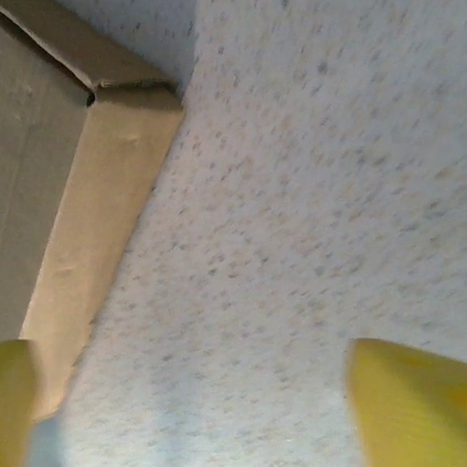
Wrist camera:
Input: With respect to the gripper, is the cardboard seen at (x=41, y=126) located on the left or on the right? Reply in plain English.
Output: For alignment with the cardboard, the direction of travel is left.
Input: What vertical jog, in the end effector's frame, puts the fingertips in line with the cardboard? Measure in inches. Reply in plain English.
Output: Measured in the wrist cam image, the cardboard's vertical distance from the end effector's aim line is 0.4 in up.
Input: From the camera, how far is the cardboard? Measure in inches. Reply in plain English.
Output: Looking through the camera, the cardboard is about 8.0 in away.
